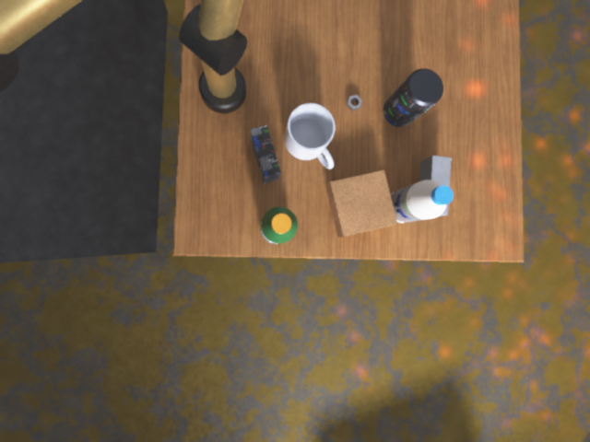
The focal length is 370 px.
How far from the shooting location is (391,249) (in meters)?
0.735

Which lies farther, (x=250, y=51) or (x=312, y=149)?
(x=250, y=51)

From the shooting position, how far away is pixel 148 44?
116.7cm

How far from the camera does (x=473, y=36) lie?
78.5cm

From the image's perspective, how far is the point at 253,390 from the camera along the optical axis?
4.402ft

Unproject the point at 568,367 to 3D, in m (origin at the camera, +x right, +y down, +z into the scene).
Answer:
(1.083, 0.582, 1.485)

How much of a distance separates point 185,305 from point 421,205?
99.1 cm

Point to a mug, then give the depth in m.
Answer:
(310, 133), 0.727 m

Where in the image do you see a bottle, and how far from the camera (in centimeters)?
[420,201], 60.9 centimeters

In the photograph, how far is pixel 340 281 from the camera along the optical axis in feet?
4.605

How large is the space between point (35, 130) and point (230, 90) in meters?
0.311

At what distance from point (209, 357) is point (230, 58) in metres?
1.094

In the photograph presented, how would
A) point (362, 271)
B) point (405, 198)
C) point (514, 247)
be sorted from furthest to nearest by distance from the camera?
point (362, 271) → point (514, 247) → point (405, 198)

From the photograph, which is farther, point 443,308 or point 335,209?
point 443,308

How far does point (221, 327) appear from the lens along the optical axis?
4.407ft

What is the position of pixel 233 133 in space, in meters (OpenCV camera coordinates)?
(-0.117, -0.166, 0.714)

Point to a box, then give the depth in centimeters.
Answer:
(360, 203), 68.6 centimeters

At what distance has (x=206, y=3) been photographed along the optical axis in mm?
464

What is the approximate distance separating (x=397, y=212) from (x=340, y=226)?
11.0 centimetres

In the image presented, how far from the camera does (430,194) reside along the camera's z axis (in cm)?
59.6
